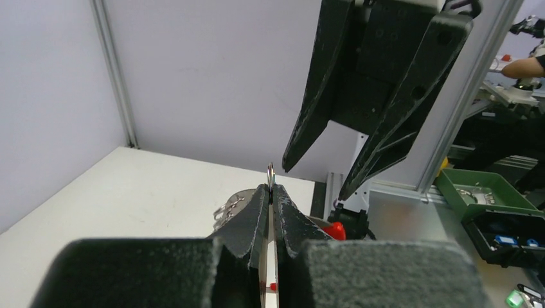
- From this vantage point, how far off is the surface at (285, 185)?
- 85.3 cm or so.
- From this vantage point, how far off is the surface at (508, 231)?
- 72.6 cm or so.
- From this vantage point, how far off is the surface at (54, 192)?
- 75.2 cm or so.
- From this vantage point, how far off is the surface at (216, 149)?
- 94.4 cm or so.
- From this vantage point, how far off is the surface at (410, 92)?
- 17.5 cm or so.
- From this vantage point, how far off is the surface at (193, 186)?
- 82.2 cm or so.
